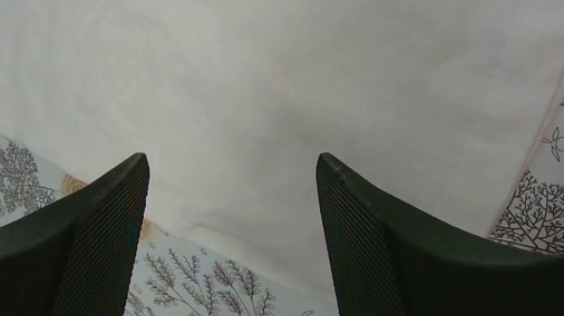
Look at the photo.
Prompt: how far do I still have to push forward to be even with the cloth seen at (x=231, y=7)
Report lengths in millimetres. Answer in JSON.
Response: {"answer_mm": 94}

